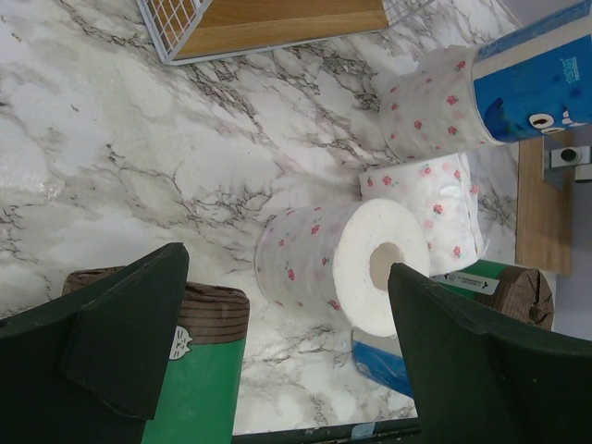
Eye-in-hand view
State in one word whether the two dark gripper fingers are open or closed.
Open
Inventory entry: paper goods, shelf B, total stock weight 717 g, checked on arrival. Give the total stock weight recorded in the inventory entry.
717 g
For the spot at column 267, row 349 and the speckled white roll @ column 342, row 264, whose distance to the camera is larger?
the spot at column 267, row 349
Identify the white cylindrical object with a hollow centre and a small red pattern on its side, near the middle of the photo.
It is a roll of paper.
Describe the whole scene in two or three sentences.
A gripper with two dark fingers is held over a white marble-patterned surface. Paper rolls with a red print lie on it, along with green and brown packages and a blue-wrapped item. Part of a white wire basket with a wooden base shows at the top.
